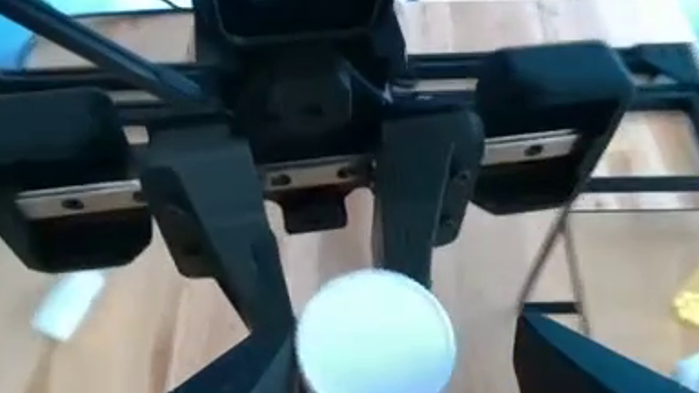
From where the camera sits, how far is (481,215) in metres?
0.55

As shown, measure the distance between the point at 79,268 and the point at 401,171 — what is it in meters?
0.10

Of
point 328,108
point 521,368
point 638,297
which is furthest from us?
point 638,297

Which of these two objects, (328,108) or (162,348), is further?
(162,348)

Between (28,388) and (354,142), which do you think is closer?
(354,142)

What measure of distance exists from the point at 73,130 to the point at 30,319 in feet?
1.41

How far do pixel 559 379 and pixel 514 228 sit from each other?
476 mm

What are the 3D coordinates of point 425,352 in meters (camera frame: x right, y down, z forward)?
(0.013, 0.027, 0.102)

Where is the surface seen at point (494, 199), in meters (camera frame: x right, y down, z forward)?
(0.049, 0.001, 0.197)

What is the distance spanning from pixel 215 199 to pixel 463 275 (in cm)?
39.4

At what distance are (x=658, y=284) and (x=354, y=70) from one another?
27.0 cm

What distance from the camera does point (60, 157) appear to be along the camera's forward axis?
0.506ft

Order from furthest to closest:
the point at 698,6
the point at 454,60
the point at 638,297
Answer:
the point at 698,6
the point at 454,60
the point at 638,297

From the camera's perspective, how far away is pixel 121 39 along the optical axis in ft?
2.35

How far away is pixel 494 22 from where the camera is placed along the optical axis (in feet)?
2.30

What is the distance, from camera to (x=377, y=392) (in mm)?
98

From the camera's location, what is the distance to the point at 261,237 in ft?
0.51

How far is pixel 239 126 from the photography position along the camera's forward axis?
16.4 centimetres

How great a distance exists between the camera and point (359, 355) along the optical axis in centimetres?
10.1

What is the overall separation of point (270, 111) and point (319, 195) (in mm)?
33

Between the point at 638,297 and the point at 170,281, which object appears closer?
the point at 638,297

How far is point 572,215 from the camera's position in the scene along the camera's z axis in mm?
371

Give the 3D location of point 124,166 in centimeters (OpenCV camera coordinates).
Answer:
(-6.2, -0.8, 16.4)
